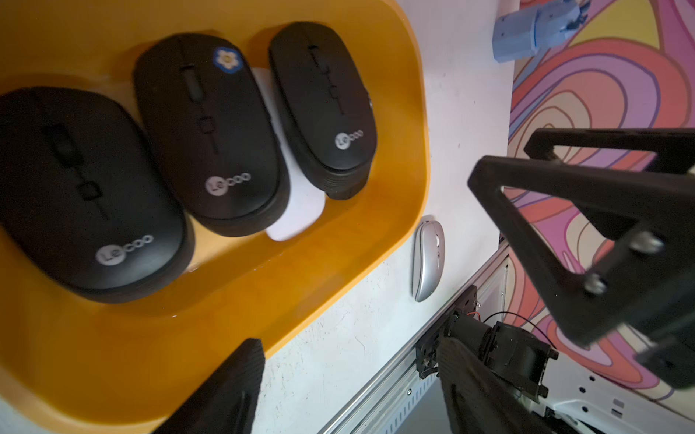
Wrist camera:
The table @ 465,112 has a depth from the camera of 36.4 centimetres.
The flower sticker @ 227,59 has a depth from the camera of 12.3 centimetres.
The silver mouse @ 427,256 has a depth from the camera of 32.2 centimetres.
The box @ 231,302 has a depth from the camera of 17.0 centimetres.
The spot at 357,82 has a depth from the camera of 15.7 centimetres.
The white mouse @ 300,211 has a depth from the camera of 18.4 centimetres.
